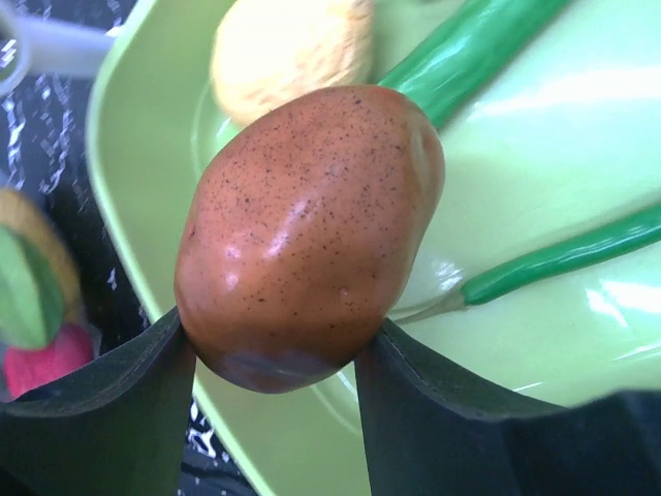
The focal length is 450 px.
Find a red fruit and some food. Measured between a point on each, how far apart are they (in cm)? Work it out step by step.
Red fruit: pixel (33, 367), depth ≈ 32.9 cm
Food: pixel (315, 200), depth ≈ 9.1 cm
Difference across the image ≈ 21.3 cm
Depth difference = 32.9 - 9.1 = 23.8 cm
Total distance = √(difference across the image² + depth difference²) = √(21.3² + 23.8²) = 31.9 cm
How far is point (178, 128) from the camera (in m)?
0.27
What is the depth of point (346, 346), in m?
0.11
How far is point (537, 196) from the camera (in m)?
0.21
